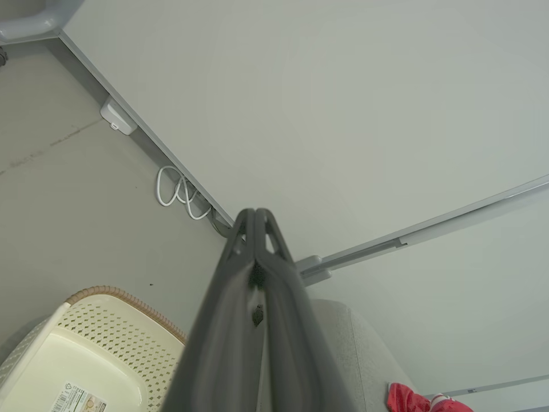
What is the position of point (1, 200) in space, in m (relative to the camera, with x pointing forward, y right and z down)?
(0.434, -0.456, -0.009)

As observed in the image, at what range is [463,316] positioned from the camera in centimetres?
107.7

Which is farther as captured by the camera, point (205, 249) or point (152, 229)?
point (205, 249)

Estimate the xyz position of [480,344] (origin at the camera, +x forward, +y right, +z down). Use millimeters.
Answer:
(1173, 849, 573)

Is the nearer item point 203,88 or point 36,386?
point 36,386

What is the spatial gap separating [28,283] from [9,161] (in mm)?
225

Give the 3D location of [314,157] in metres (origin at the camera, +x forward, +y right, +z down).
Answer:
(0.738, 0.106, -0.130)

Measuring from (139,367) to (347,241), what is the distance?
0.66 meters

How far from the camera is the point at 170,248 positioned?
2.355 feet

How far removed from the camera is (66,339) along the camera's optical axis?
0.43 meters

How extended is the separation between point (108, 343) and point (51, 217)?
0.25m

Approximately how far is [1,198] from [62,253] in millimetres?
134

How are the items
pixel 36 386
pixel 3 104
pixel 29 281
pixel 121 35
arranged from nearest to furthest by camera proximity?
pixel 36 386
pixel 29 281
pixel 3 104
pixel 121 35

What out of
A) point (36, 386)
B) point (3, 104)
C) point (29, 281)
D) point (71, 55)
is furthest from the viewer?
point (71, 55)

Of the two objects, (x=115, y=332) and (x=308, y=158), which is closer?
(x=115, y=332)

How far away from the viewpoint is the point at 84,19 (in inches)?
22.55

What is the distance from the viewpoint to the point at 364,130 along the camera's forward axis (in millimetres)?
687

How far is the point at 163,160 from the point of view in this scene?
32.94 inches

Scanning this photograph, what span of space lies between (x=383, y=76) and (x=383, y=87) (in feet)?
0.08

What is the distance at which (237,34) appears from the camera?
577mm

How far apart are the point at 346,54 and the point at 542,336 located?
1341mm

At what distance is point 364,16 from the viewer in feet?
1.79

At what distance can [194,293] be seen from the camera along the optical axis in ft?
2.39
